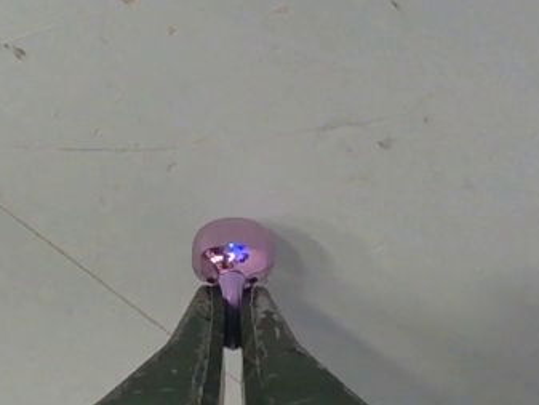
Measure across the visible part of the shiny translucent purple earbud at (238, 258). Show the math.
Actual span ≈ 1.7 cm
Opposite edges: (205, 225), (260, 280)
Apparent span = √((260 - 205)² + (280 - 225)²) = 78 px
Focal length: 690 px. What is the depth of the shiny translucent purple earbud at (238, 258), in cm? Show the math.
Distance = focal length · actual span / apparent span = 690 · 1.7 / 78 = 15.0 cm
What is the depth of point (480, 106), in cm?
15.3
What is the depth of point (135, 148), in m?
0.15
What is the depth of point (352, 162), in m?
0.16
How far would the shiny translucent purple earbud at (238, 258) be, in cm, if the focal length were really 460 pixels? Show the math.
Distance = focal length · actual span / apparent span = 460 · 1.7 / 78 = 10.0 cm
